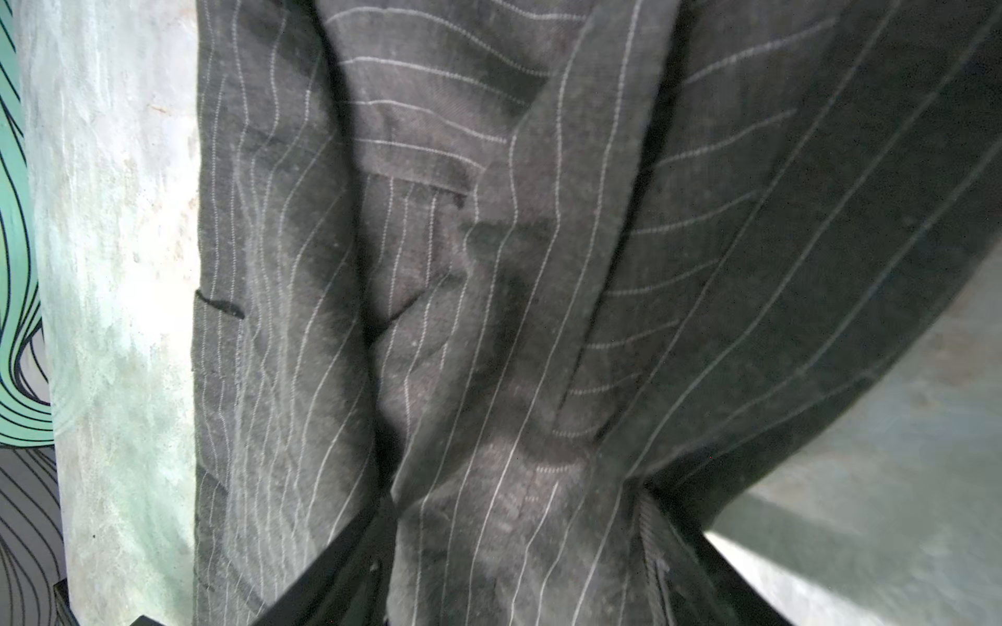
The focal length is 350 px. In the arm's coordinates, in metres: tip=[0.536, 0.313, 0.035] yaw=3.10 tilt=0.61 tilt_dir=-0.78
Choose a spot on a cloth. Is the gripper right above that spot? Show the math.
Cloth: pixel (579, 240)
Where the gripper would land: (522, 492)
Offset right in the picture ≈ 0.018 m
Offset up in the picture ≈ 0.066 m
Picture right, in the arm's axes = (cos(yaw), sin(yaw)) = (cos(3.10), sin(3.10)) = (-0.999, 0.042)
Picture up, in the arm's axes = (-sin(yaw), cos(yaw)) = (-0.042, -0.999)
Move = offset right × picture right + offset up × picture up = 0.018 × (-0.999, 0.042) + 0.066 × (-0.042, -0.999) = (-0.021, -0.065) m
Target = tip + move = (0.536, 0.313) + (-0.021, -0.065) = (0.515, 0.248) m
Length of the move = √((-0.021)² + (-0.065)²) = 0.068 m
Lined up (within 0.02 m)? 0.068 ≥ 0.02, so no
